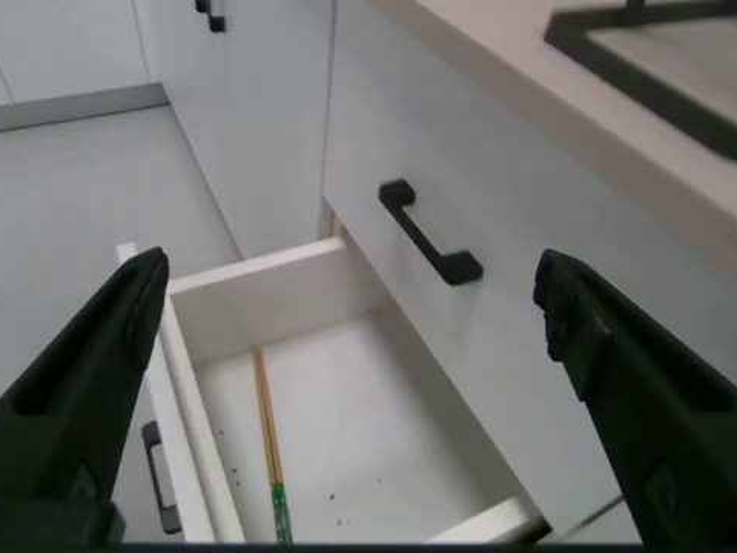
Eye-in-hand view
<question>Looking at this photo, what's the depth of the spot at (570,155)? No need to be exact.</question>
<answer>It's about 24 cm away.</answer>
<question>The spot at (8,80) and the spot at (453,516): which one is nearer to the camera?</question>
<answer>Pretty sure it's the spot at (453,516).</answer>
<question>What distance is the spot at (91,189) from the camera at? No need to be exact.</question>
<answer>Maybe 126 cm.</answer>
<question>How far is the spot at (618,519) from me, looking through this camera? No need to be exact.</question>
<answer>I'd estimate 28 cm.</answer>
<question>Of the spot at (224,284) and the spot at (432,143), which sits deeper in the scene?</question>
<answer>That would be the spot at (224,284).</answer>
